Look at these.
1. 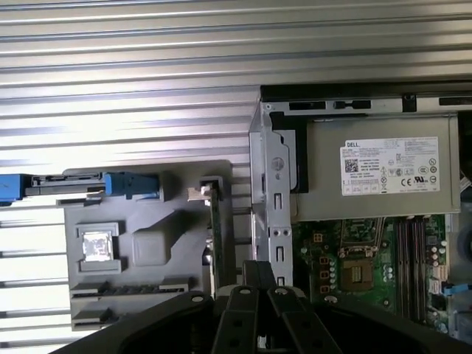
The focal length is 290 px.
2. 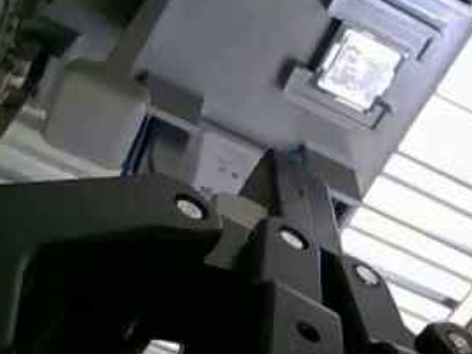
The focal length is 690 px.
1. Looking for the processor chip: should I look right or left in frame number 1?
left
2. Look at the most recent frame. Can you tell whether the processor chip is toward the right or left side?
right
